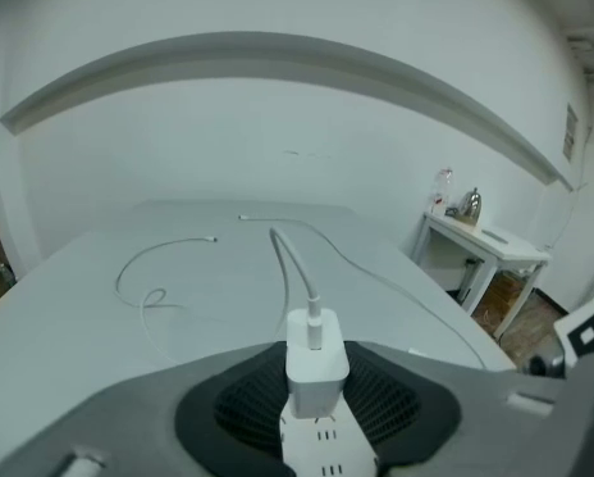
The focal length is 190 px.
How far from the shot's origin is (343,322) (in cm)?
26.9

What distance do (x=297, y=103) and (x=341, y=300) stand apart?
937mm

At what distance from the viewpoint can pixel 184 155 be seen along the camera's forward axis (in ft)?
2.969

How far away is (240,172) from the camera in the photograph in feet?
3.137

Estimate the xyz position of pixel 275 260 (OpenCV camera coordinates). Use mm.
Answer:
(-47, 49, 421)

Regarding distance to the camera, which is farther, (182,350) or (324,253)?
(324,253)

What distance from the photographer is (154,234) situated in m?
0.500

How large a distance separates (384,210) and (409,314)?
887 mm

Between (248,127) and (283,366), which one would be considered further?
(248,127)

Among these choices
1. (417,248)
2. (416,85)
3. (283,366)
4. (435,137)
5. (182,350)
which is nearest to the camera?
(283,366)

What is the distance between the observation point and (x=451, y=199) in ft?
3.375

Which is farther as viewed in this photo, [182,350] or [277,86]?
[277,86]

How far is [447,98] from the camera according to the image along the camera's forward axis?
0.790 meters

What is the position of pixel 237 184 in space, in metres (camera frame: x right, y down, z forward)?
(-0.308, -0.282, 0.975)

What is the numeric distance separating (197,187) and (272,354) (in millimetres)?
1071

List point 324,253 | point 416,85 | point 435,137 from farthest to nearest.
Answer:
point 435,137
point 416,85
point 324,253

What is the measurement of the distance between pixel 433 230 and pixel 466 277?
2.422ft

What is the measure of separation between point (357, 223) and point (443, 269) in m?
1.018

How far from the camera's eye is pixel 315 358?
0.089 metres

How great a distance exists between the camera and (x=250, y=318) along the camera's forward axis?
26.5 cm

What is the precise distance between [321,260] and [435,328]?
27.3cm

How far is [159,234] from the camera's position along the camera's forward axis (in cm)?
50.4

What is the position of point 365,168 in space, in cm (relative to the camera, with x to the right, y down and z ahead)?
(36.1, -38.0, 97.2)
